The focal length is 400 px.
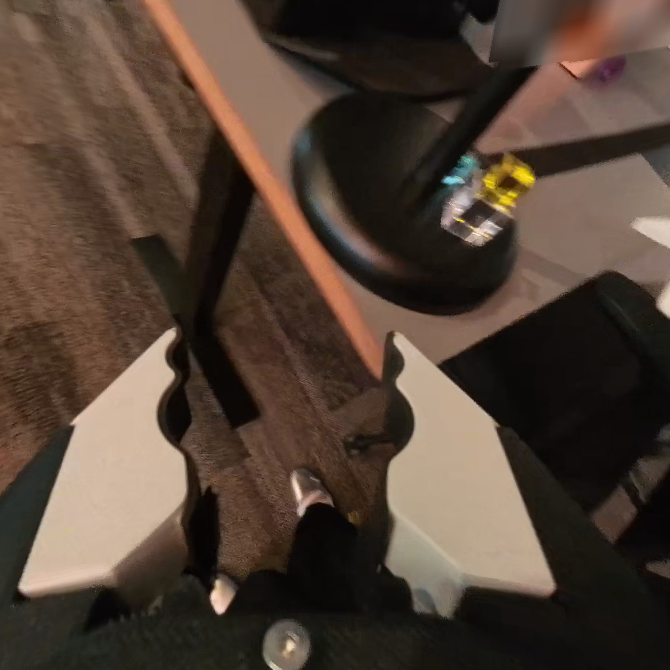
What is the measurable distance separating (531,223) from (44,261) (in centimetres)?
101.2

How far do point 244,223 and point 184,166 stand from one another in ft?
2.376

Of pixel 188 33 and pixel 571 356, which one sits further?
pixel 571 356

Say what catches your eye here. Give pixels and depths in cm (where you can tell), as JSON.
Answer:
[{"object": "black leg", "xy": [213, 229], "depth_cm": 65.2}, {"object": "grey table", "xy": [577, 208], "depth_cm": 58.0}, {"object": "purple cube", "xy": [610, 70]}]

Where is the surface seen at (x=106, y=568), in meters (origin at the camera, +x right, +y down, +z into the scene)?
(-0.036, 0.036, 0.055)

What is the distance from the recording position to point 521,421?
27.45 inches

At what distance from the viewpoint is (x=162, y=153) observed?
3.970 feet

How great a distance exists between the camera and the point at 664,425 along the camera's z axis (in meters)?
0.514

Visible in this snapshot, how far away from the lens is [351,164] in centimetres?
36.5

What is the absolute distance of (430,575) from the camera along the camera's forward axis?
0.065m

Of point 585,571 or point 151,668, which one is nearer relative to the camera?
point 151,668

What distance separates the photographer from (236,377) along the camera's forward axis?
0.987m

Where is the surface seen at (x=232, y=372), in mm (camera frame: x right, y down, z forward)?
(-266, 99, 989)

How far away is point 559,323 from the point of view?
0.676m

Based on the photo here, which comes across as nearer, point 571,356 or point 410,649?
point 410,649

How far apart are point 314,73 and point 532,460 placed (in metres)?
0.486

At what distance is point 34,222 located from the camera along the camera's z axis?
0.941 metres
